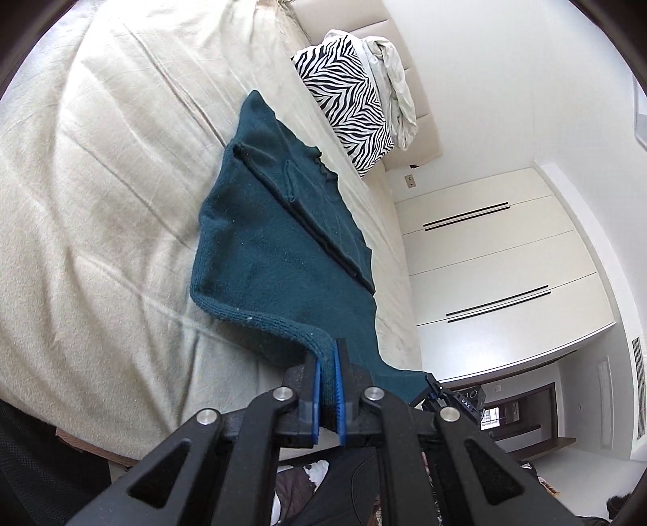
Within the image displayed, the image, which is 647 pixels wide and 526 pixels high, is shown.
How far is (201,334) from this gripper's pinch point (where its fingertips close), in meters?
0.110

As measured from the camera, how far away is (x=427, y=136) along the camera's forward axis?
6.159 feet

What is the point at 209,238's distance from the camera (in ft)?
0.672

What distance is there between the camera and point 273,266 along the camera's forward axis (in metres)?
0.296

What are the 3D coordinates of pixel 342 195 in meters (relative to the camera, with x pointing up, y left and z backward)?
(0.232, -0.051, -0.660)

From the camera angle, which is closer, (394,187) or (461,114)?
(461,114)

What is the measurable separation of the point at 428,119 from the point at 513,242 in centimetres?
136.8

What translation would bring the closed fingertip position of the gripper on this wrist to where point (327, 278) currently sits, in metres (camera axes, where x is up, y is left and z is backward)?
(0.036, -0.006, -0.295)

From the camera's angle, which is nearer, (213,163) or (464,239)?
(213,163)

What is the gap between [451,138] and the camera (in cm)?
192.8

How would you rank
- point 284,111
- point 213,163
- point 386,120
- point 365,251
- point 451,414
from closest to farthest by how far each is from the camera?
1. point 451,414
2. point 213,163
3. point 284,111
4. point 365,251
5. point 386,120

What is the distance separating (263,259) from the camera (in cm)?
28.2

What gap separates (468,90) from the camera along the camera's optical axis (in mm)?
1450

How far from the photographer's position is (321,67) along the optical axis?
0.665 metres

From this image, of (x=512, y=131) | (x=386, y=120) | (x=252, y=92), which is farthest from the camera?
(x=512, y=131)

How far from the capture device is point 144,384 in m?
0.120

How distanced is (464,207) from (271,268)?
2.612m

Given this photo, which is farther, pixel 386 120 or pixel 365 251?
pixel 386 120

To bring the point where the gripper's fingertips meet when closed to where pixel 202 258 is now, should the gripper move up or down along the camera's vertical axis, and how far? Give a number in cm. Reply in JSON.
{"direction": "up", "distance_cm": 5.2}

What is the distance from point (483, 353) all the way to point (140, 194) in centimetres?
213.8

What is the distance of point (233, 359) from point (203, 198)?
0.501 ft

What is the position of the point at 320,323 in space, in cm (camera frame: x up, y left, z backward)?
(-6.7, 0.5, -36.5)

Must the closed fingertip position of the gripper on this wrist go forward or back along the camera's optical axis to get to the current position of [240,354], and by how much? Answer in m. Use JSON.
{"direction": "forward", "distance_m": 0.081}

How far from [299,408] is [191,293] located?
14.3cm

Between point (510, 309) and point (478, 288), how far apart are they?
347mm

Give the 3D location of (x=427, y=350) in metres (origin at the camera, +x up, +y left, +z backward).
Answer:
(-0.600, -0.872, -1.906)

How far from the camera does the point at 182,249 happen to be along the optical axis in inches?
7.07
